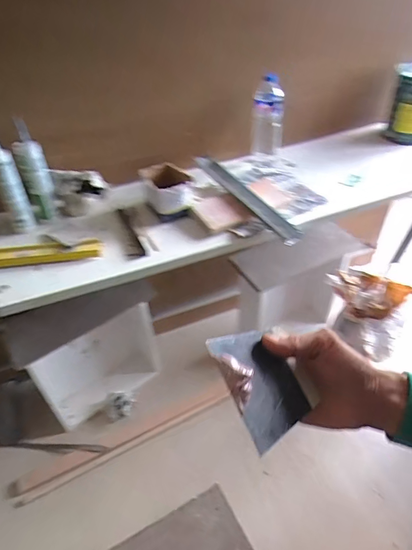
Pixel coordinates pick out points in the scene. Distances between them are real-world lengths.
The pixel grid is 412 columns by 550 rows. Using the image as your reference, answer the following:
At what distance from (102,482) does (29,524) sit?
263 mm

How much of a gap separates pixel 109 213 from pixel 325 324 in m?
1.169

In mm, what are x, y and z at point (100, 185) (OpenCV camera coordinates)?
(-288, -244, 1100)

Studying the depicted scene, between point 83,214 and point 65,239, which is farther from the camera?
point 83,214

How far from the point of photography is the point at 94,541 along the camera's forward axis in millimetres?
1364

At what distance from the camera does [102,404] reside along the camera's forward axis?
1476 millimetres

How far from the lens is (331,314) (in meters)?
1.774

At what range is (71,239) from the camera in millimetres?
1057

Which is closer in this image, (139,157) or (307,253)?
(139,157)

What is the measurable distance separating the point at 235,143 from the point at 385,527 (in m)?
1.349

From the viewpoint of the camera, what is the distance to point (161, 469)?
1433 millimetres

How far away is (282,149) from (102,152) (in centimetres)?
62.1

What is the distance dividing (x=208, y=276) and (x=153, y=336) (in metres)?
0.336

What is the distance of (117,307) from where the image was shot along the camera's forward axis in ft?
4.821

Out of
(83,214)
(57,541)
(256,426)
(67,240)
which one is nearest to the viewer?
(256,426)

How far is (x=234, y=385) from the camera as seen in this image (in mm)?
319

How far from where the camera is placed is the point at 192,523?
84.4cm

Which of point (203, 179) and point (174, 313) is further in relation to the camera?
point (174, 313)

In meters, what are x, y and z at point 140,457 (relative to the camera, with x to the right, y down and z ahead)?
(-0.240, 0.668, 1.437)

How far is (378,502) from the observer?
1278 millimetres

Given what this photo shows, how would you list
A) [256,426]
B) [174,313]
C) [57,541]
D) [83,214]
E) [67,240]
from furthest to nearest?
[174,313] → [57,541] → [83,214] → [67,240] → [256,426]

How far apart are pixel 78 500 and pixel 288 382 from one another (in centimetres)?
134.2

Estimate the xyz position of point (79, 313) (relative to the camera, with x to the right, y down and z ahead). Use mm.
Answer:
(-445, 136, 1408)
